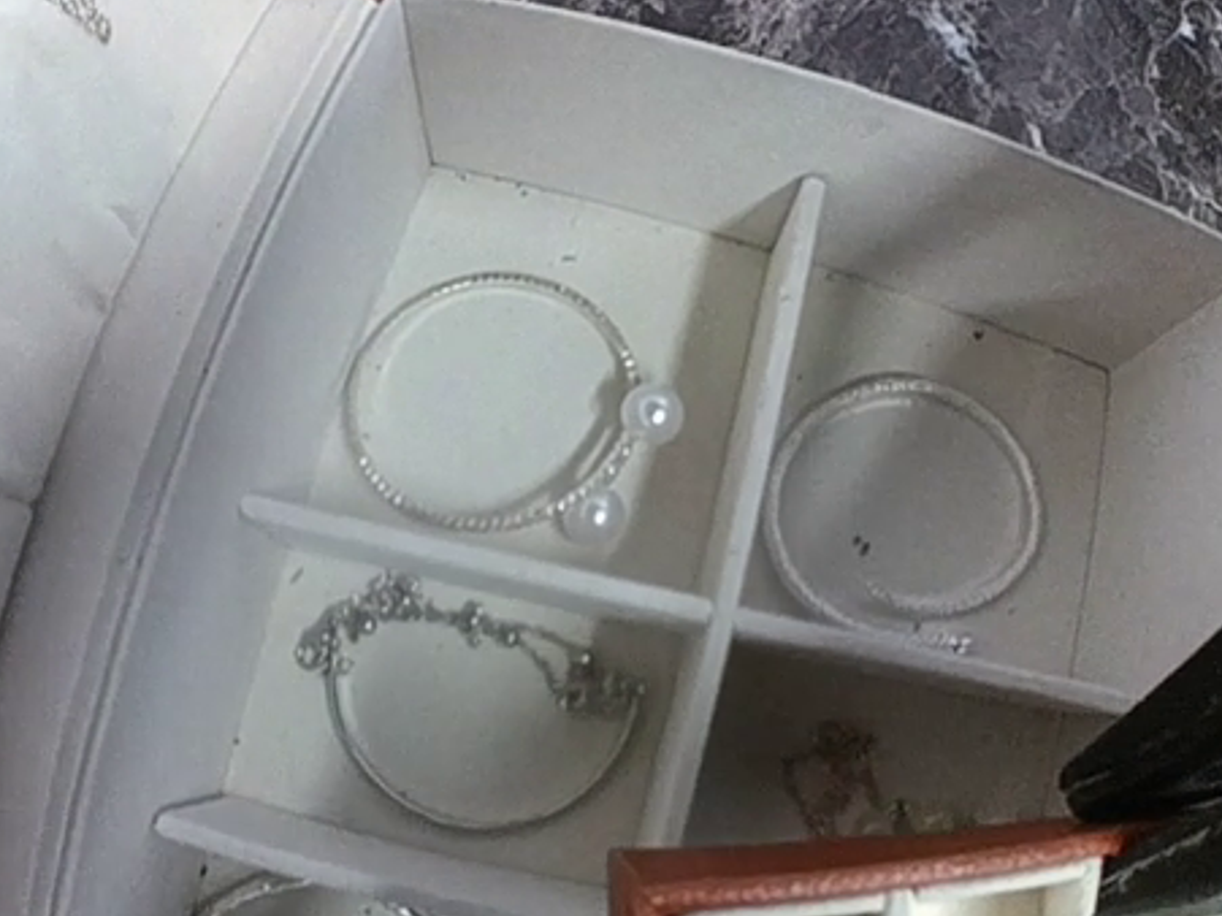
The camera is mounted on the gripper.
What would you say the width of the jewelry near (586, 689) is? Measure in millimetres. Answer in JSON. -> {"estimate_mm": 40}
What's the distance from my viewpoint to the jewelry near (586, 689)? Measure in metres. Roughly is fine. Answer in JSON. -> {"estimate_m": 0.17}
